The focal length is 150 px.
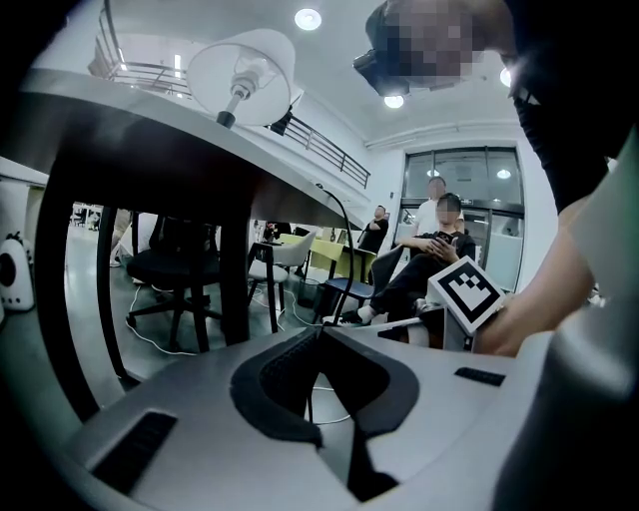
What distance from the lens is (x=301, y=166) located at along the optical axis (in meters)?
3.182

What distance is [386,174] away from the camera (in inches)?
170.86

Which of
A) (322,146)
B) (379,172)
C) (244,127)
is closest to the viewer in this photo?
(244,127)

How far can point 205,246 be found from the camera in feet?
3.054

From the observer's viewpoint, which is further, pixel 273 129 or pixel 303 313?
pixel 273 129

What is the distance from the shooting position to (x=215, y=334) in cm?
78.0

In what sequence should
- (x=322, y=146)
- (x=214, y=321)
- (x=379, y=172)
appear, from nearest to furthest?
(x=214, y=321) → (x=322, y=146) → (x=379, y=172)

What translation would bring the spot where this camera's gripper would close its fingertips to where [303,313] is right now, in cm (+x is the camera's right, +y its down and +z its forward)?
(-16.2, 49.6, 127.0)

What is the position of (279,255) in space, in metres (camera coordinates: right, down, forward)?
(-0.231, -0.001, 0.852)

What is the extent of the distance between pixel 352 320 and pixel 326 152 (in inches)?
172.22

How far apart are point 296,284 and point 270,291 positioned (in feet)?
4.389

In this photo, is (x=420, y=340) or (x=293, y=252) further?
(x=293, y=252)

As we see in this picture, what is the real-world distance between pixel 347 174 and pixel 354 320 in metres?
4.614

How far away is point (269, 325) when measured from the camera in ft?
3.501

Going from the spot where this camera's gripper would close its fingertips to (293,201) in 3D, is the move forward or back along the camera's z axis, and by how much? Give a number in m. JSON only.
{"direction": "forward", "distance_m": 0.085}

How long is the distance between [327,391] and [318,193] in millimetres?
844

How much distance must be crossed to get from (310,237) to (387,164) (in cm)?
500.7

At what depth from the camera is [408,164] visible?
4059 mm

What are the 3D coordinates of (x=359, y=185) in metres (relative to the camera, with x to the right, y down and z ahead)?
(1.344, -2.357, 4.637)

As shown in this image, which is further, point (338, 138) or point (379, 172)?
point (379, 172)

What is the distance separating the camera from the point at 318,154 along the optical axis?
352.7 cm

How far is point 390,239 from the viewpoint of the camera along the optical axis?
162.39 inches

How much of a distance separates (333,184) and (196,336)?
4.175m

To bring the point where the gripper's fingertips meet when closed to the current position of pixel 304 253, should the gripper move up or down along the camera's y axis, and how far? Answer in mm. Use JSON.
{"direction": "up", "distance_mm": 75}

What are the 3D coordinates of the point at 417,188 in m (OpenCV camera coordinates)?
(2.966, -2.056, 3.857)

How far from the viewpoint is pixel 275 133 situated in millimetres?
2553

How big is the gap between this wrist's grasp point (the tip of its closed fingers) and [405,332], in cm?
7.9
